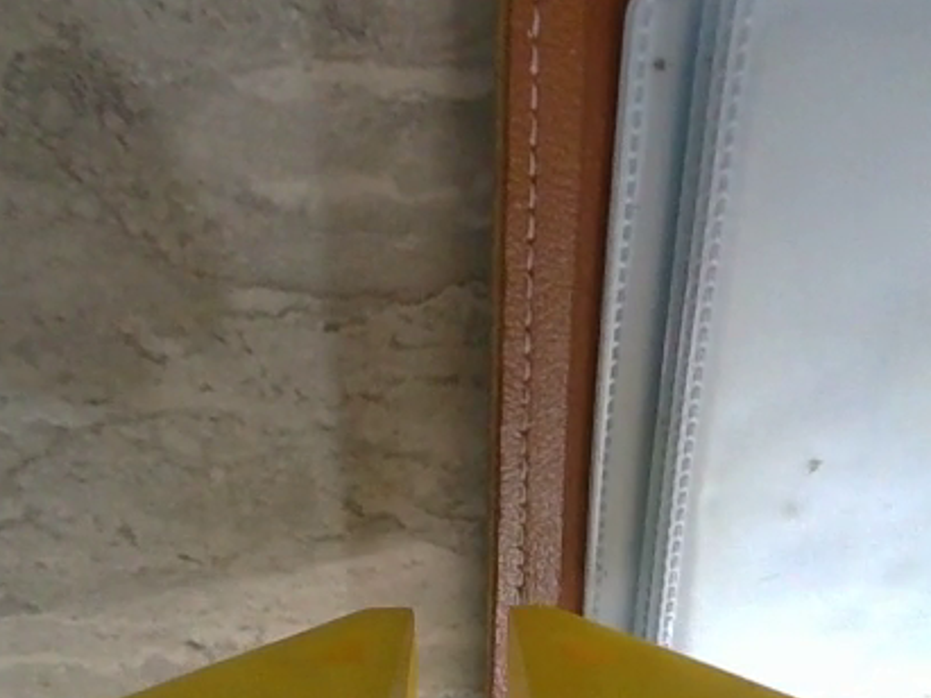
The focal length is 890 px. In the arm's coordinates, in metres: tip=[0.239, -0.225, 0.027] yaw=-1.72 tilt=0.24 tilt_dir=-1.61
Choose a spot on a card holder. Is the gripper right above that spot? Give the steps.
Card holder: pixel (927, 223)
Spot straight below the gripper: (431, 563)
Error right in the image ≈ 0.046 m
Error up in the image ≈ 0.043 m
Image right, in the arm's axes = (cos(yaw), sin(yaw)) = (cos(-1.72), sin(-1.72)) = (-0.149, -0.989)
Image up, in the arm's axes = (-sin(yaw), cos(yaw)) = (0.989, -0.149)
Move = error right × image right + error up × image up = 0.046 × (-0.149, -0.989) + 0.043 × (0.989, -0.149) = (0.036, -0.052) m
Target = tip + move = (0.239, -0.225) + (0.036, -0.052) = (0.275, -0.277) m
Length of the move = √(0.036² + (-0.052)²) = 0.063 m
Lined up (within 0.02 m)? 0.063 ≥ 0.02, so no
